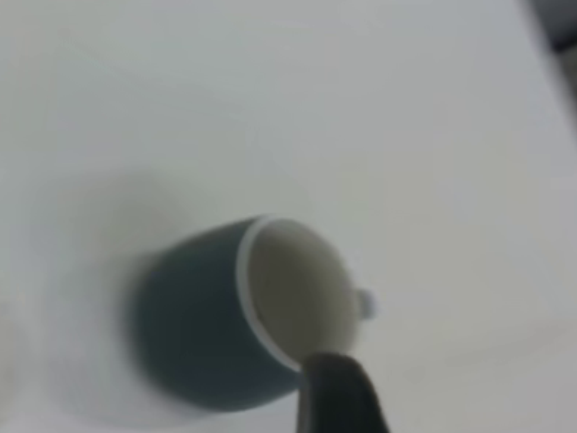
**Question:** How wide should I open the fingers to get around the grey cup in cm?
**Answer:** 12.0 centimetres

